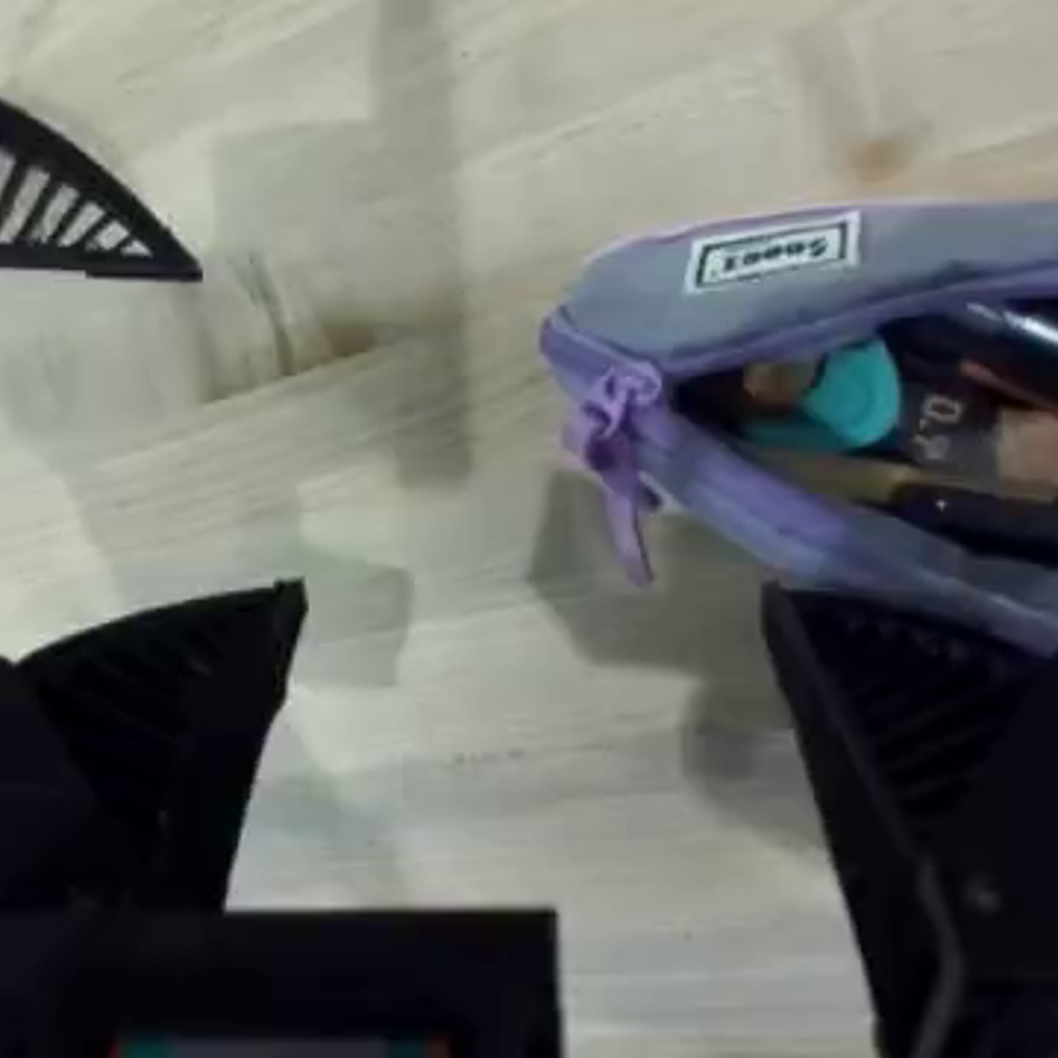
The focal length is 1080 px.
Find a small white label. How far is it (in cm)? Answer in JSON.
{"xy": [739, 254], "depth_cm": 25.0}
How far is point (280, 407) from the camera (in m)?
0.37
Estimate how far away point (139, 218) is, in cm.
25.1
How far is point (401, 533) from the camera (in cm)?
35.6
